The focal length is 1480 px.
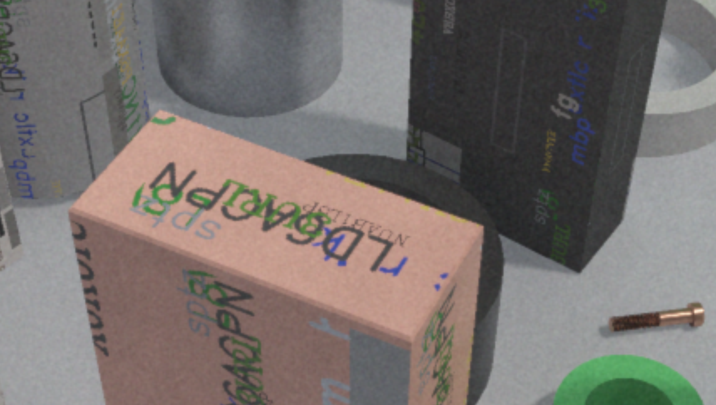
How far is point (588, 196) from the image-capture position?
539mm

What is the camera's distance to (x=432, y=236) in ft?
1.071

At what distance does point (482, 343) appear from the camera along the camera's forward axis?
1.638 ft

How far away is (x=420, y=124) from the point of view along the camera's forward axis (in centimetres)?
57.1

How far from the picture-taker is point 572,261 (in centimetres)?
56.5

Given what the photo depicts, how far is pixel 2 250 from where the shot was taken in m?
0.561

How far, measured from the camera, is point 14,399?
1.721ft

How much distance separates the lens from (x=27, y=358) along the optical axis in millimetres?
537

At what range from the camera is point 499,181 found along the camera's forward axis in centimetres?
56.3
